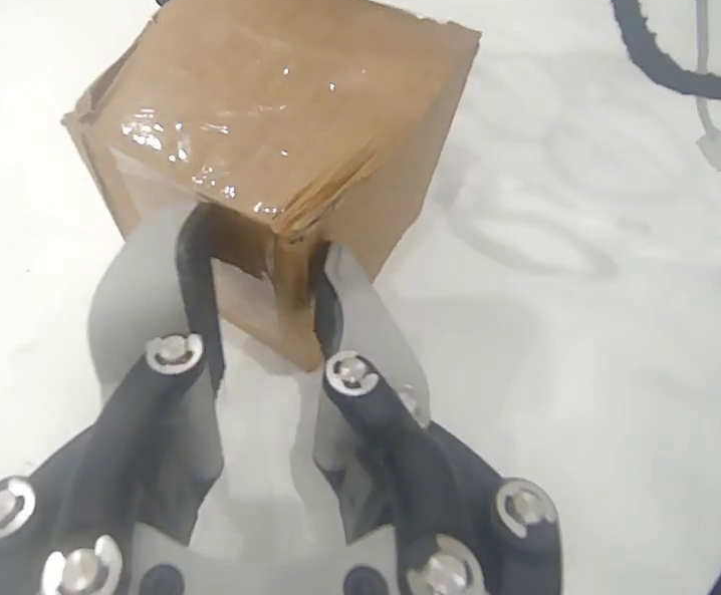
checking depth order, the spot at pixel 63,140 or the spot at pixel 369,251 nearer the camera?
The spot at pixel 369,251 is in front.
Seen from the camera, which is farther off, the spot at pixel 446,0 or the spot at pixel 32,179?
The farther one is the spot at pixel 446,0.
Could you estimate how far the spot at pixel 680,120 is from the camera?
The depth is 23.4 centimetres.
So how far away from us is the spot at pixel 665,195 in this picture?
The spot at pixel 665,195 sits about 21.3 centimetres away.
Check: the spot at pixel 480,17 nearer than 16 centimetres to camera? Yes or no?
no
